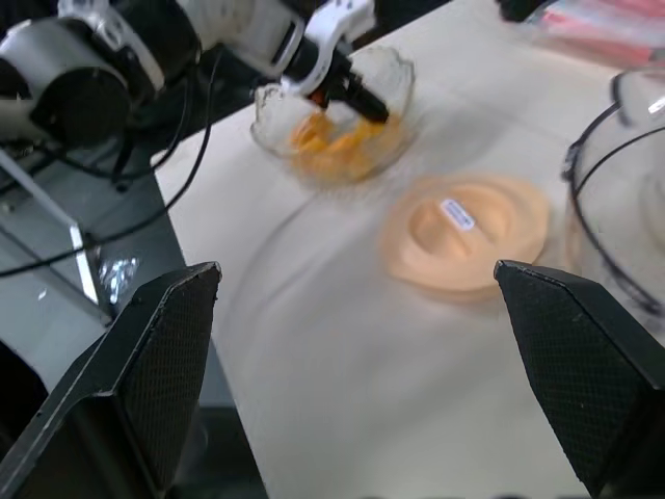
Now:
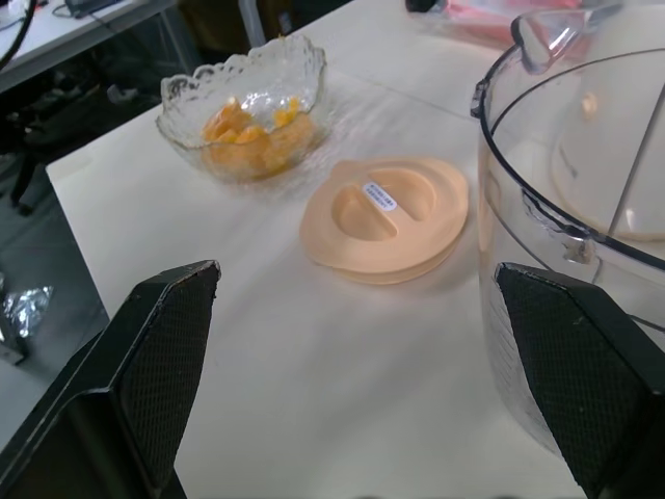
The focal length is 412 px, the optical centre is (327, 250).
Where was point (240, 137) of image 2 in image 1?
[325, 147]
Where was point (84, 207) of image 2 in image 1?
[182, 198]
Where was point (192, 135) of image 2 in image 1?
[281, 142]
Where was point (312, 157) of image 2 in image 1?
[394, 167]
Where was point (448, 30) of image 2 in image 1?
[544, 42]
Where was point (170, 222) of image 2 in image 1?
[257, 220]
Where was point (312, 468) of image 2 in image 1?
[372, 465]
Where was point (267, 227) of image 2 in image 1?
[345, 233]
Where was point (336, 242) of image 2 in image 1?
[411, 256]
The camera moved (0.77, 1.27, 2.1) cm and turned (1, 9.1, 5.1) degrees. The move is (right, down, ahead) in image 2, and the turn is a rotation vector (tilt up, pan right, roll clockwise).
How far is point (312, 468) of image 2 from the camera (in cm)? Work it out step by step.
In image 1: (372, 465)
Lens distortion: small
Without the rotation = (372, 465) rotated by (-1, -9.1, -5.1) degrees = (326, 470)
Parallax in x = 326 − 312 = 14 px
Pixels from centre = 326 − 327 = -1 px
Depth = (focal length × move right − pixels from centre × move ahead) ÷ parallax = (412 × 0.77 − (-1) × 2.1) ÷ 14 = (317.24 − (-2.1)) ÷ 14 = 319.34 ÷ 14 = 22.8 cm
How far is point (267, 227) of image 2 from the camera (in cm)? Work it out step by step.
In image 1: (345, 233)
Lens distortion: small
Without the rotation = (345, 233) rotated by (-1, -9.1, -5.1) degrees = (278, 242)
Parallax in y = 242 − 227 = 15 px
Pixels from centre = 242 − 250 = -8 px
Depth = (focal length × move down − pixels from centre × move ahead) ÷ parallax = (412 × 1.27 − (-8) × 2.1) ÷ 15 = (523.24 − (-16.8)) ÷ 15 = 540.04 ÷ 15 = 36.0 cm
